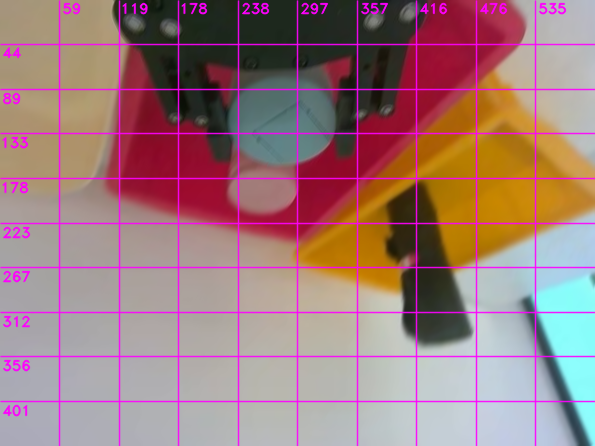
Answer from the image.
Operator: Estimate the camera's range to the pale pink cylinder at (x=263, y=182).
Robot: 25.5 cm
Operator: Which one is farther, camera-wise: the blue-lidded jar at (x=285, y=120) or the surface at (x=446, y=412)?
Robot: The surface at (x=446, y=412)
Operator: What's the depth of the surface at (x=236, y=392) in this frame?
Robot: 33.7 cm
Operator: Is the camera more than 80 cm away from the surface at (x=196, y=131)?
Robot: No
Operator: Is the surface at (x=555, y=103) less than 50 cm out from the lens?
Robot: Yes
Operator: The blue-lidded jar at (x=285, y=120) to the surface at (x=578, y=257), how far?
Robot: 57.0 cm
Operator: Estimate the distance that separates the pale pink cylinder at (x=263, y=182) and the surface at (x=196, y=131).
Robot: 10.2 cm
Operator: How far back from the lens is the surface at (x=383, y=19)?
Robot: 10.1 cm
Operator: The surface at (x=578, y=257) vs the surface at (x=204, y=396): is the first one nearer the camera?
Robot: No
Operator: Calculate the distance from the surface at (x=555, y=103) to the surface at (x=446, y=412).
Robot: 40.4 cm
